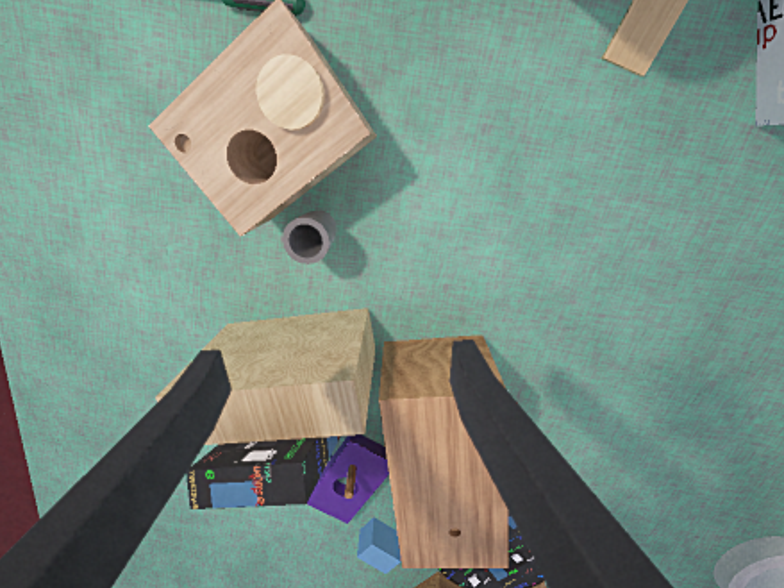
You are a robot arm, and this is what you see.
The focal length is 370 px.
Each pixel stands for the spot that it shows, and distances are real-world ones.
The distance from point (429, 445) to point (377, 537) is 190 mm.
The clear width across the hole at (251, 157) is 30 mm.
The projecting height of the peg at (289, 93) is 7 mm.
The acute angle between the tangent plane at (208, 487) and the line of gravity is 70 deg.
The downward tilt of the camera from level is 68 deg.
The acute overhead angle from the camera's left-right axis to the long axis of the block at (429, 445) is 84 deg.
